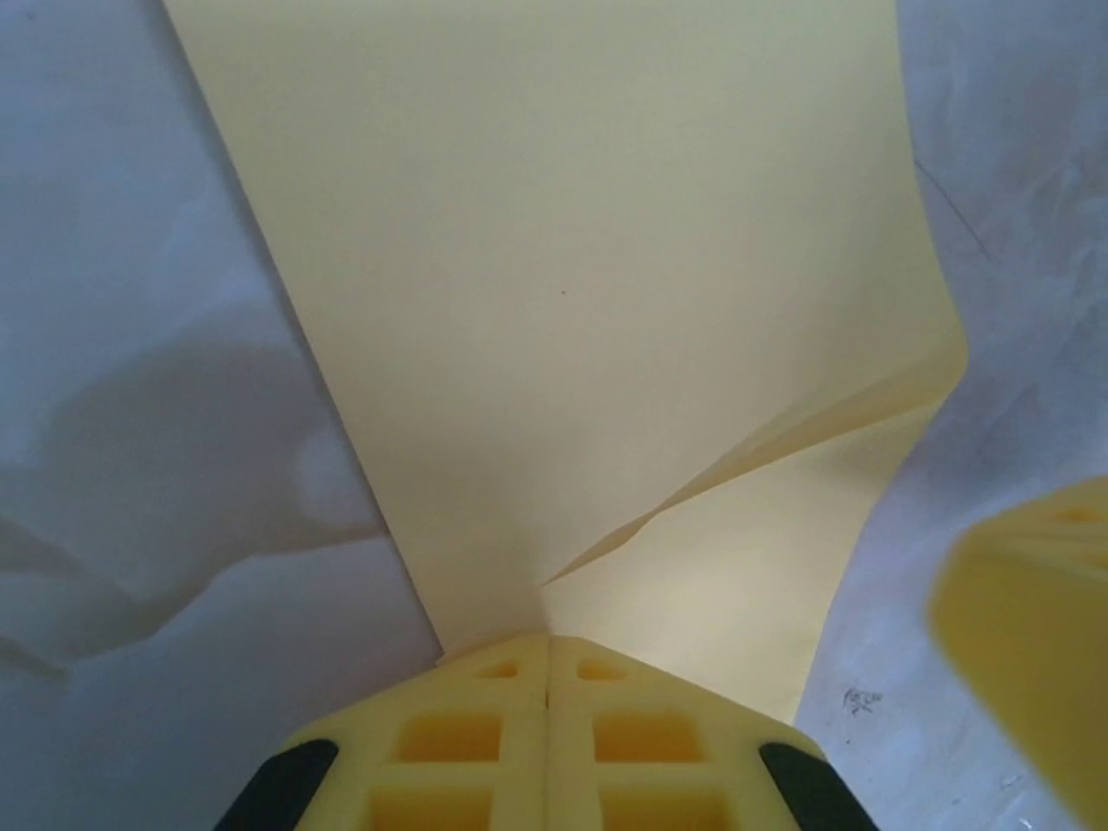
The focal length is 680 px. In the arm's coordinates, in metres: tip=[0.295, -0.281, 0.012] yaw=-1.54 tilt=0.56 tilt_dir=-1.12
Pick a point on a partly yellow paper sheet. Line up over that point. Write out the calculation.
Partly yellow paper sheet: pixel (601, 250)
Spot straight below the gripper: (544, 665)
Gap right in the picture ≈ 0.008 m
Gap up in the picture ≈ 0.056 m
Picture right, in the arm's axes = (cos(yaw), sin(yaw)) = (cos(-1.54), sin(-1.54)) = (0.031, -1.000)
Picture up, in the arm's axes = (-sin(yaw), cos(yaw)) = (1.000, 0.031)
Move = gap right × picture right + gap up × picture up = 0.008 × (0.031, -1.000) + 0.056 × (1.000, 0.031) = (0.056, -0.006) m
Goal = tip + move = (0.295, -0.281) + (0.056, -0.006) = (0.351, -0.287) m
Length of the move = √(0.056² + (-0.006)²) = 0.056 m
Lined up before the move (within 0.02 m)? 0.056 ≥ 0.02, so no
